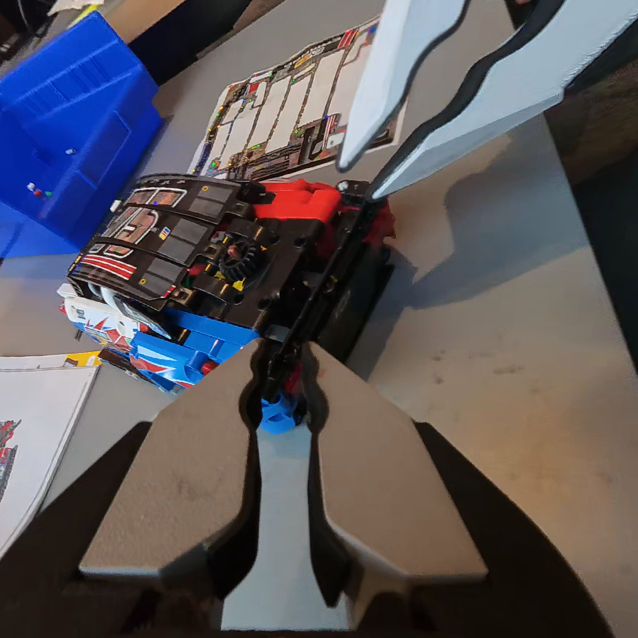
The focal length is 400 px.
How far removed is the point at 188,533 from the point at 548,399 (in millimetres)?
138

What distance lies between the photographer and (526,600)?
0.186 feet

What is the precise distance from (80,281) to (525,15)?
0.318m

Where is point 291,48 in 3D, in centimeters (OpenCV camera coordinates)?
(-3.0, -24.2, 42.2)

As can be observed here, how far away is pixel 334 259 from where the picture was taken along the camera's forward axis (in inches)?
6.56

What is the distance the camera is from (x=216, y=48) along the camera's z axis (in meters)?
0.522

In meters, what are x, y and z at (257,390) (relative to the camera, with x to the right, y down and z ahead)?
(-0.017, 0.020, 0.106)

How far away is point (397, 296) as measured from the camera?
0.208 metres

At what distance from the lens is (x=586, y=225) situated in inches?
11.56

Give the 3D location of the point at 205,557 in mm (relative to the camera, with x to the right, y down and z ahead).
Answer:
(-19, 40, 59)

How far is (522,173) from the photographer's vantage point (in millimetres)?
217

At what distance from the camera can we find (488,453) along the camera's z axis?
149 millimetres

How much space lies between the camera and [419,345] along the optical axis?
0.612ft

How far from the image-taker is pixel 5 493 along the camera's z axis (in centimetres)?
25.0

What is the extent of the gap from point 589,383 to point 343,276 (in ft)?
0.321
